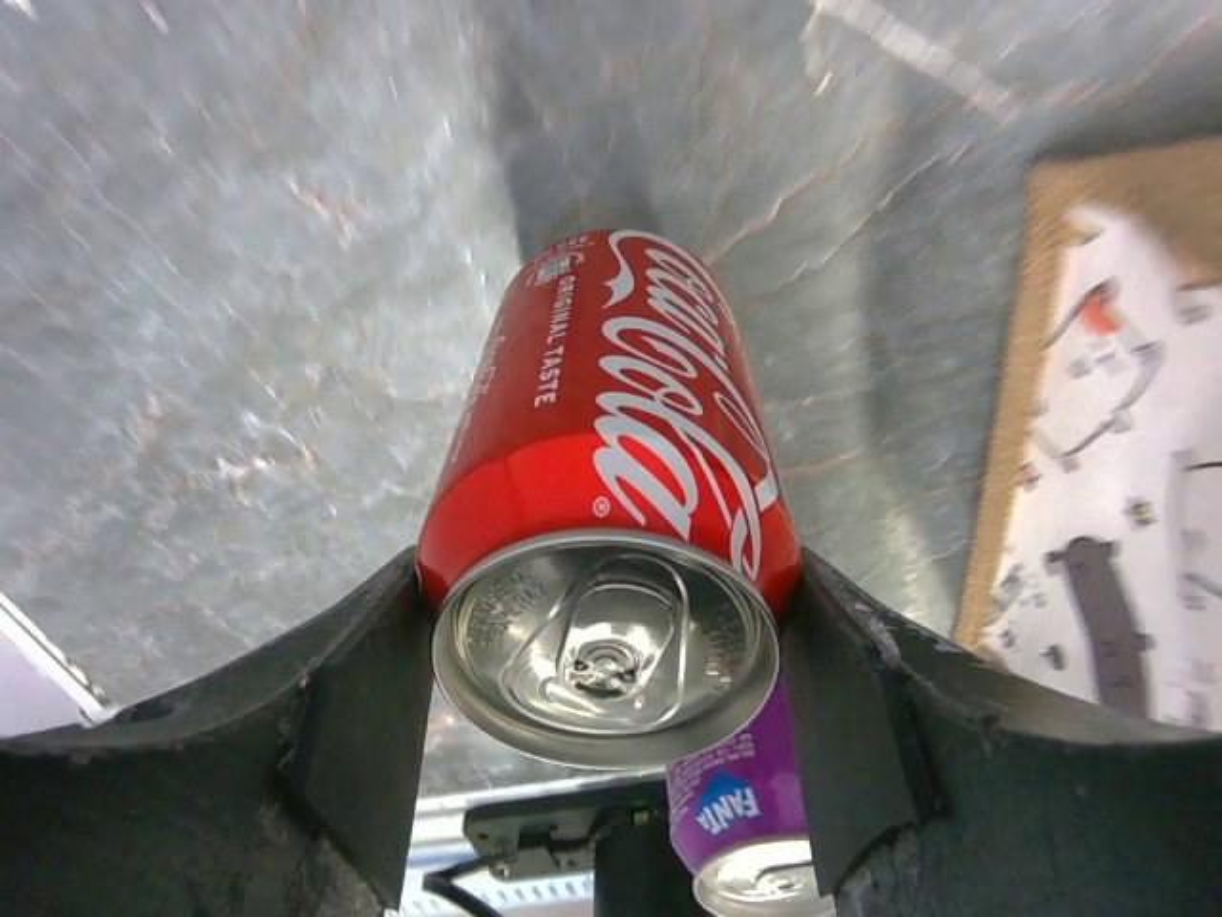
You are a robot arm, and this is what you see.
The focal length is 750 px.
the red aluminium cola can at (608, 562) physical width ... 2.4 in.
which nearer the beverage at (739, 835) or the red aluminium cola can at (608, 562) ... The red aluminium cola can.
